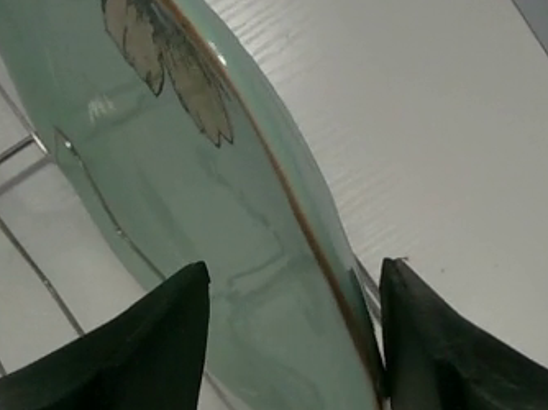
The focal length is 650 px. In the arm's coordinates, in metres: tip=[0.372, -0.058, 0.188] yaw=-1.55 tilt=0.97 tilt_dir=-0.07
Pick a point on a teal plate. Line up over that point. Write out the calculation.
Teal plate: pixel (179, 150)
Going straight down, the gripper lands at: (293, 275)
Offset right in the image ≈ -0.028 m
Offset up in the image ≈ 0.035 m
Image right, in the arm's axes = (cos(yaw), sin(yaw)) = (cos(-1.55), sin(-1.55)) = (0.021, -1.000)
Image up, in the arm's axes = (-sin(yaw), cos(yaw)) = (1.000, 0.021)
Move = offset right × image right + offset up × image up = -0.028 × (0.021, -1.000) + 0.035 × (1.000, 0.021) = (0.034, 0.029) m
New position = tip + move = (0.372, -0.058) + (0.034, 0.029) = (0.406, -0.029) m
Distance to move = √(0.034² + 0.029²) = 0.045 m
Lined up already (within 0.02 m)? 0.045 ≥ 0.02, so no
